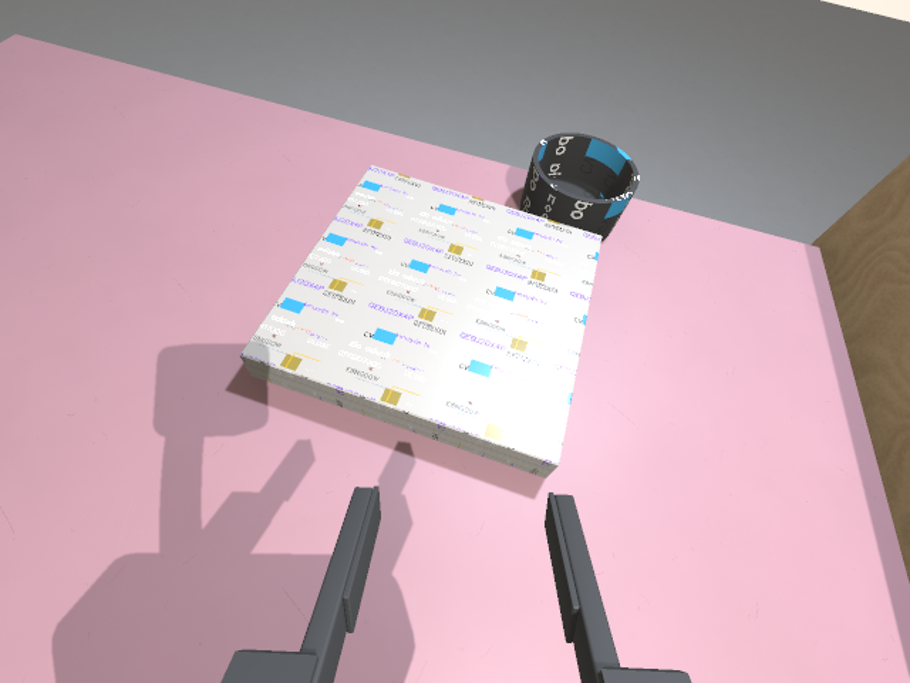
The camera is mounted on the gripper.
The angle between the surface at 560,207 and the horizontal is 89 degrees.
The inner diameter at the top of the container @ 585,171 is 80 mm.
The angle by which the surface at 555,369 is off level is 0 degrees.
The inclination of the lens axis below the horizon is 57 degrees.
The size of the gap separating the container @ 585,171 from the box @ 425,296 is 5 mm.
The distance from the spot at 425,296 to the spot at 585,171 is 216 mm.
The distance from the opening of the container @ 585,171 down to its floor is 41 mm.
